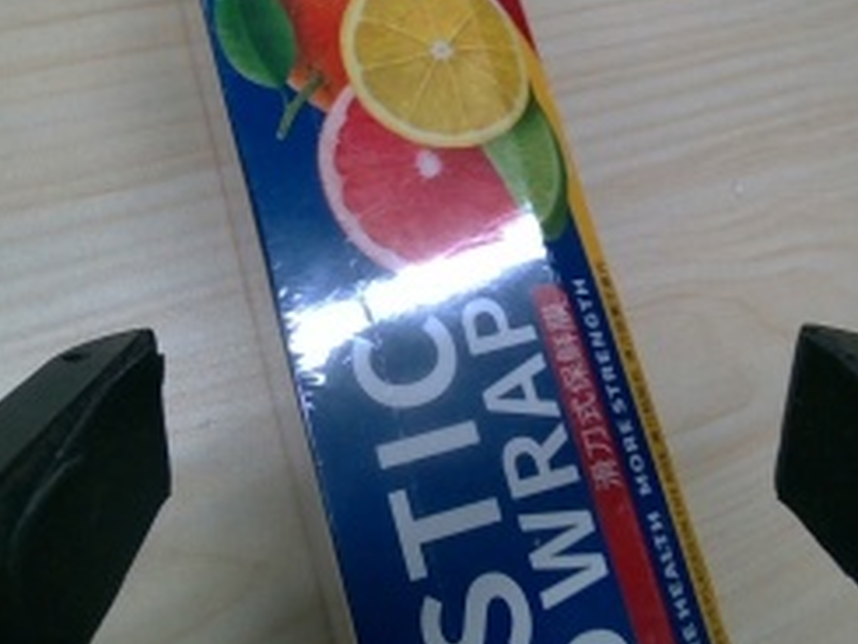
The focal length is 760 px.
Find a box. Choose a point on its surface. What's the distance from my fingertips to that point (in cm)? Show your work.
Where the fingertips would meet: pixel (464, 369), depth ≈ 11.4 cm
Box: pixel (481, 407), depth ≈ 10.1 cm
Ahead = object depth - fingertip depth = 10.1 - 11.4 = -1.3 cm
Right of the fingertips ≈ 0.1 cm
Down from the fingertips ≈ 0.4 cm
Total distance = √(ahead² + right² + down²) = √((-1.3)² + 0.1² + 0.4²) = 1.4 cm
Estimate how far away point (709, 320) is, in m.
0.176
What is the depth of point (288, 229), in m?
0.103
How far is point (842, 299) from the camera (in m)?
0.185
